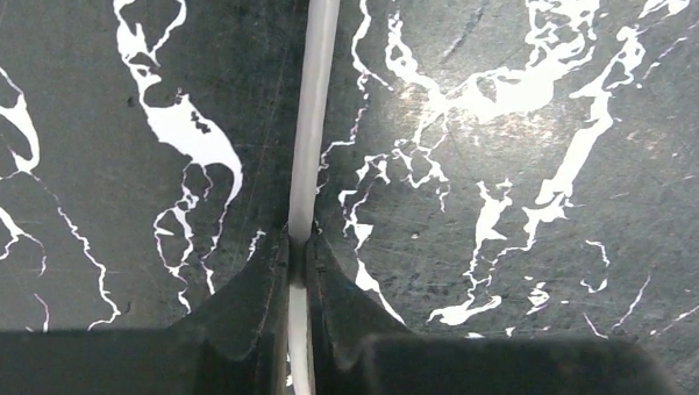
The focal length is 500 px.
[request] What's the depth of the point at column 272, row 51 in this frame?
[reply] 11.6 centimeters
[request] I want to know how far the point at column 527, row 376 is from the camera.
[reply] 3.3 centimeters
[request] ok so the point at column 295, row 371 and the point at column 578, row 131, which one is further away from the camera in this shot
[reply] the point at column 295, row 371
